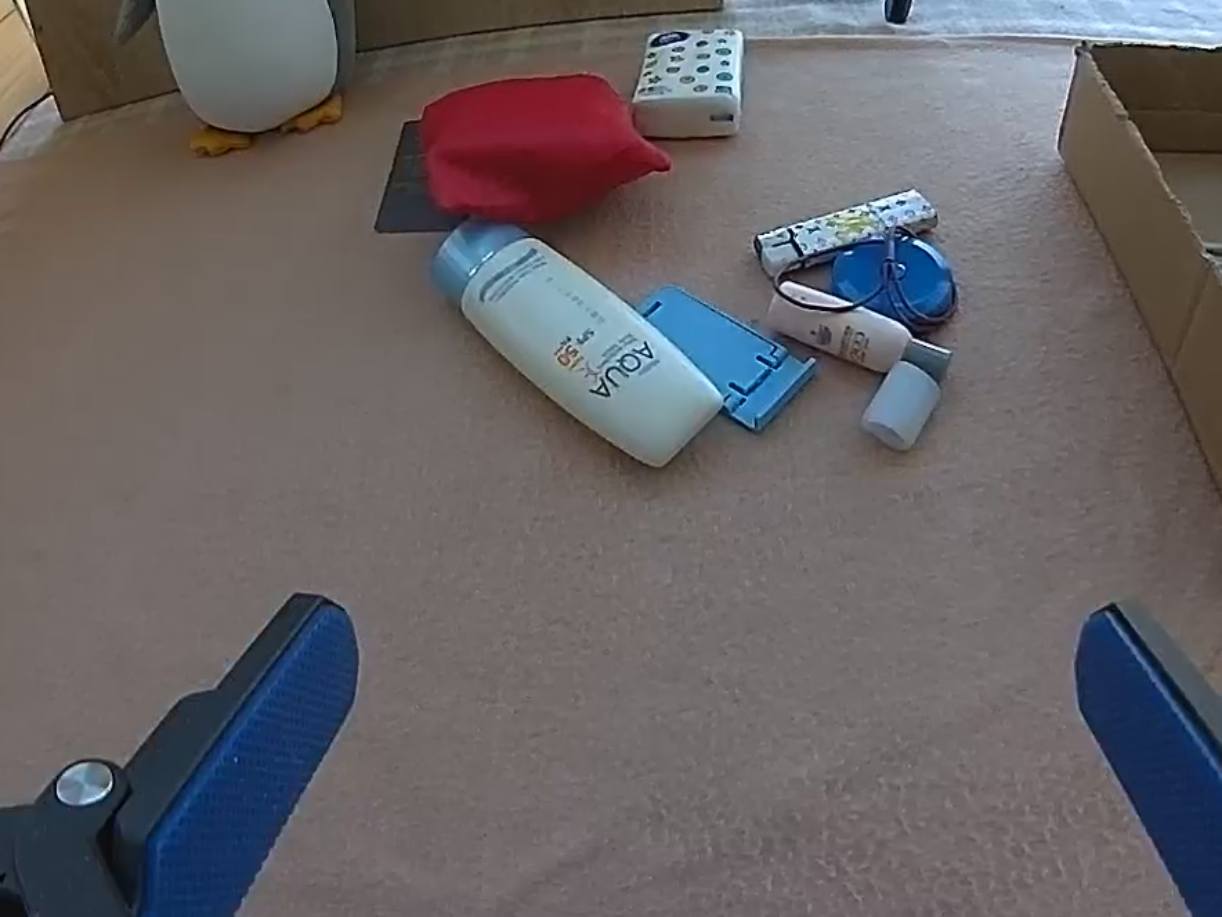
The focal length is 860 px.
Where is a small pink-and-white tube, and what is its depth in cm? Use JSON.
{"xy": [842, 340], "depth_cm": 32.5}
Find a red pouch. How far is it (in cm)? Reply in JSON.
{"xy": [531, 147], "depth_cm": 35.2}
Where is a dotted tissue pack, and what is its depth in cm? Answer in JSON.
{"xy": [693, 85], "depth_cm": 41.2}
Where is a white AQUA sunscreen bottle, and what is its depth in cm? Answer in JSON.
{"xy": [586, 354], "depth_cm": 30.8}
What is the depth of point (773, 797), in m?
0.23
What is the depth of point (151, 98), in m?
0.54
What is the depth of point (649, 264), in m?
0.37
